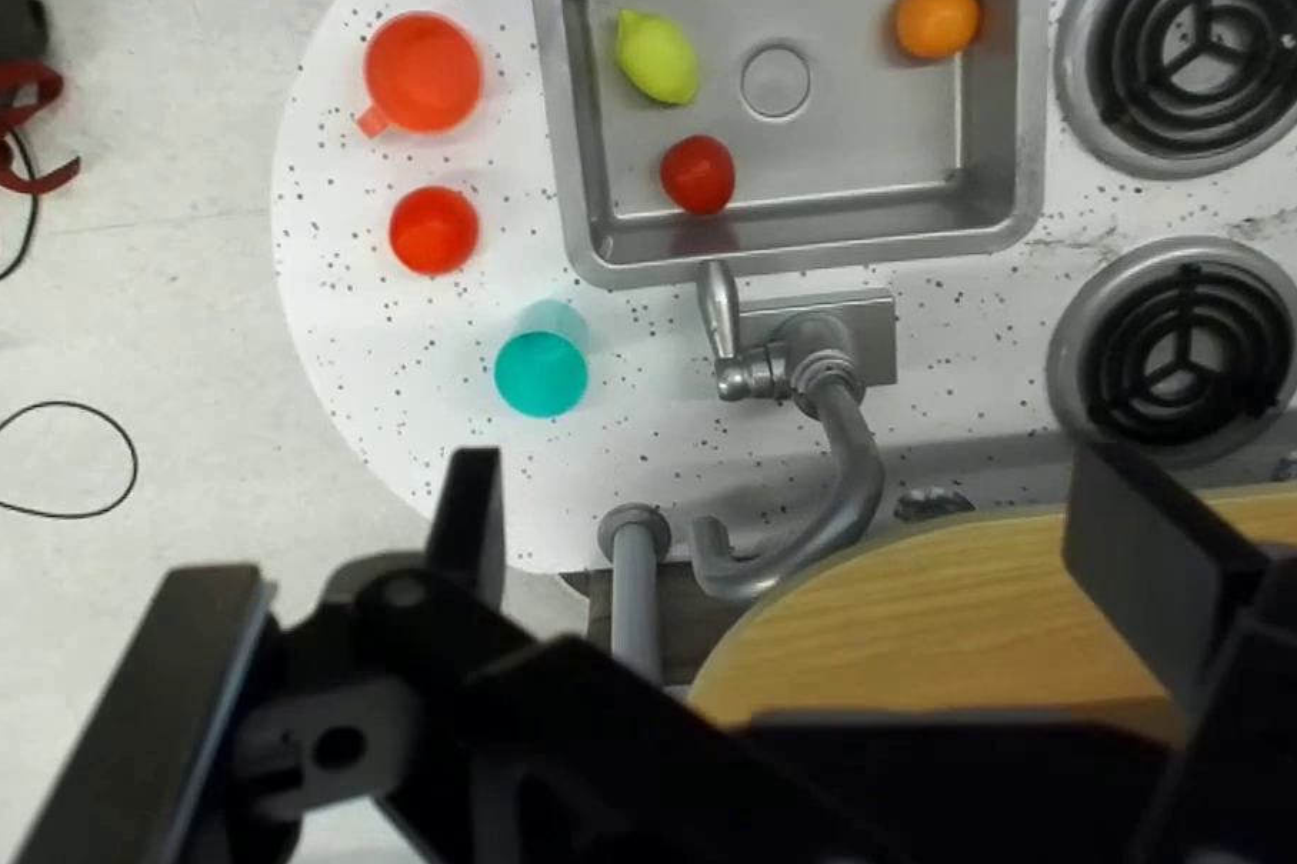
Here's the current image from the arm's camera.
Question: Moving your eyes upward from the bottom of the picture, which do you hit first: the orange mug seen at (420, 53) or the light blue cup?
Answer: The light blue cup.

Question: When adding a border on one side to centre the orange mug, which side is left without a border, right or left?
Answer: Right.

